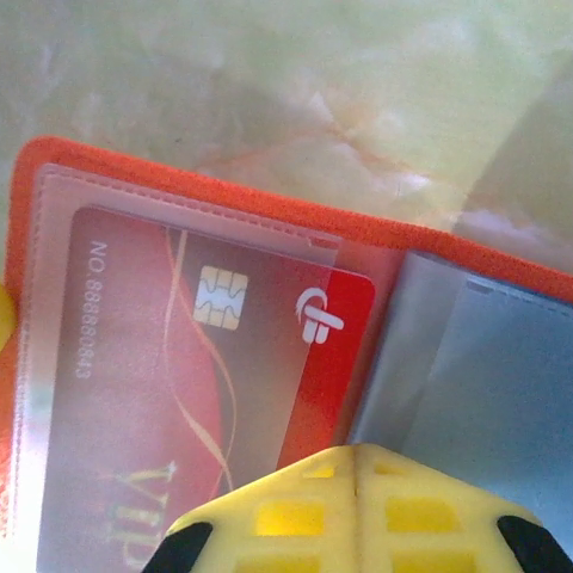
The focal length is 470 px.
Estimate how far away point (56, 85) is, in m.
0.12
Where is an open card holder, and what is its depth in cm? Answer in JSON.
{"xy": [534, 394], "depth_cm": 7.8}
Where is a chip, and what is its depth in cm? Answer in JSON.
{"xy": [223, 299], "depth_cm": 8.7}
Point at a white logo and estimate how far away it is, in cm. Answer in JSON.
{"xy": [313, 316], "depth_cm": 8.7}
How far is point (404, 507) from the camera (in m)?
0.07
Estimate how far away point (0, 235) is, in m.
0.14
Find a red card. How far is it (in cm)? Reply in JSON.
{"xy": [164, 394], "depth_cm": 9.5}
